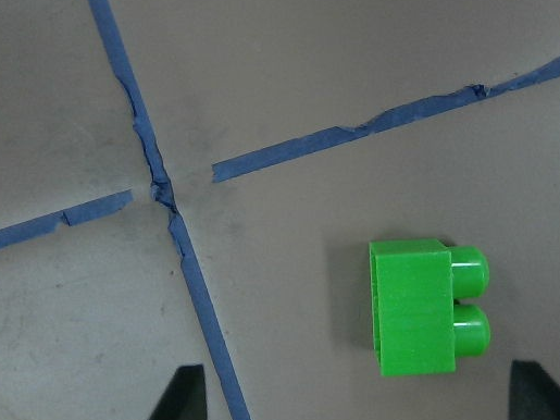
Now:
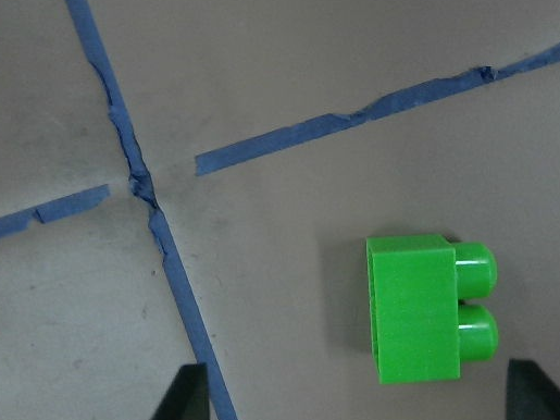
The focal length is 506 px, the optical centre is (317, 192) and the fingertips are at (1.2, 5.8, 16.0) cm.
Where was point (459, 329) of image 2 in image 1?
[454, 326]
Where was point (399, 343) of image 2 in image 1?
[399, 339]
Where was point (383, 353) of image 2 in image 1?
[384, 348]
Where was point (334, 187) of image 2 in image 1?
[340, 194]
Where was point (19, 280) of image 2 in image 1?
[46, 279]
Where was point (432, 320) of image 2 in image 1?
[430, 318]
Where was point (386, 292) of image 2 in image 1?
[388, 291]
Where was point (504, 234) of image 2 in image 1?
[495, 239]
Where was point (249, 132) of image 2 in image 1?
[262, 142]
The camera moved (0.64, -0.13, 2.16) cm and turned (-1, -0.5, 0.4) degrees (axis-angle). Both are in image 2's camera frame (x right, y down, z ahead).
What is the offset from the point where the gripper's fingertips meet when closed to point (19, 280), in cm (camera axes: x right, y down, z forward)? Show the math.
Match in image 1: (46, 279)
Lens distortion: small
Without the rotation = (46, 279) rotated by (1, 0.5, -0.4) degrees = (53, 271)
Shift in x = 53 − 19 = 34 px
Pixels from centre = 53 − 317 = -264 px
Depth = (focal length × move right − pixels from centre × move ahead) / shift = (506 × 0.64 − (-264) × 2.16) / 34 = (323.84 − (-570.24)) / 34 = 894.08 / 34 = 26.3 cm
Right of the camera = (x − centre x) × depth / focal length = (19 − 317) × 26.3 / 506 = -15.5 cm
Down from the camera = (y − centre y) × depth / focal length = (280 − 192) × 26.3 / 506 = 4.6 cm
From the fingertips = (right, down, depth) − fingertips = (-15.5, 4.6, 26.3) − (1.2, 5.8, 16.0) = (-16.7, -1.2, 10.3) cm
Between the fingers? no
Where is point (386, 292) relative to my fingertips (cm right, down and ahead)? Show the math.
Match in image 1: (388, 291)
Lens distortion: small
Without the rotation = (388, 291) rotated by (1, 0.5, -0.4) degrees = (393, 281)
Shift in y = 281 − 292 = -11 px
Pixels from centre = 281 − 192 = 89 px
Depth = (focal length × move down − pixels from centre × move ahead) / shift = (506 × (-0.13) − 89 × 2.16) / (-11) = (-65.78 − 192.24) / (-11) = -258.02 / (-11) = 23.5 cm
Right of the camera = (x − centre x) × depth / focal length = (386 − 317) × 23.5 / 506 = 3.2 cm
Down from the camera = (y − centre y) × depth / focal length = (292 − 192) × 23.5 / 506 = 4.6 cm
From the fingertips = (right, down, depth) − fingertips = (3.2, 4.6, 23.5) − (1.2, 5.8, 16.0) = (2.0, -1.2, 7.5) cm
Between the fingers? no
